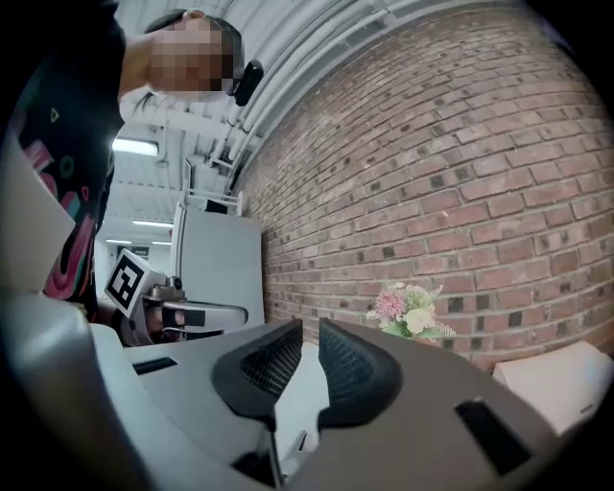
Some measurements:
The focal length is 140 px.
From the camera, how far is the surface at (389, 284)? [cm] -> 44
Camera-to-surface at (276, 295) range? [cm] -> 95
What is the distance between the camera and the surface at (362, 133)? [cm] -> 53
Which is nearer in depth, the surface at (329, 216) or the surface at (410, 274)? -> surface at (410, 274)
I need to know which is nearer the camera, the surface at (287, 273) or the surface at (342, 169). -> surface at (342, 169)
Judging from the image, how far is the surface at (276, 295) from the surface at (342, 169)? [cm] -> 86
